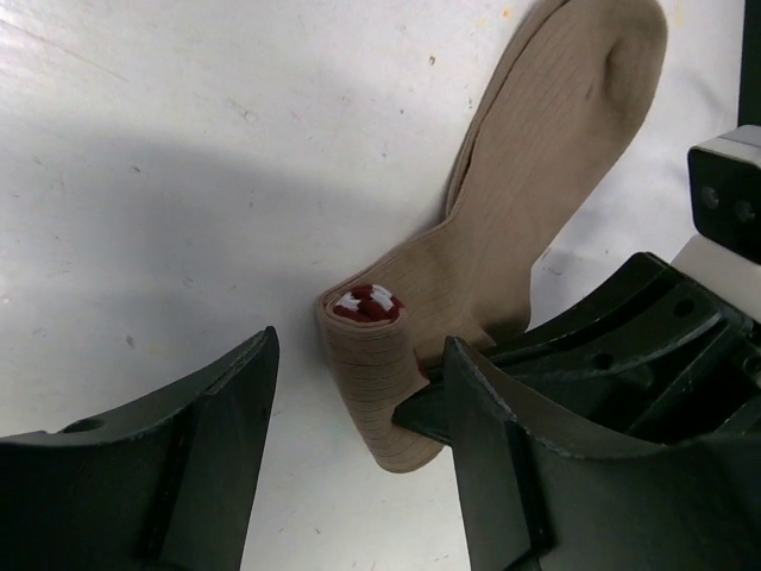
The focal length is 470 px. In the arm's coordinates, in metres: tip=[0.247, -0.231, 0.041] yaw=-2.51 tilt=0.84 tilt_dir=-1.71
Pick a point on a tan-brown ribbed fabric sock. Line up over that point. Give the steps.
Tan-brown ribbed fabric sock: pixel (568, 94)
Where the gripper would land: (337, 330)
Gap right in the picture ≈ 0.132 m
Gap up in the picture ≈ 0.083 m
Picture right, in the arm's axes = (cos(yaw), sin(yaw)) = (cos(-2.51), sin(-2.51)) = (-0.807, -0.590)
Picture up, in the arm's axes = (-sin(yaw), cos(yaw)) = (0.590, -0.807)
Move = gap right × picture right + gap up × picture up = 0.132 × (-0.807, -0.590) + 0.083 × (0.590, -0.807) = (-0.058, -0.145) m
New position = tip + move = (0.247, -0.231) + (-0.058, -0.145) = (0.189, -0.376) m
Distance to move = √((-0.058)² + (-0.145)²) = 0.156 m
Lined up to begin with (within 0.02 m)? 0.156 ≥ 0.02, so no
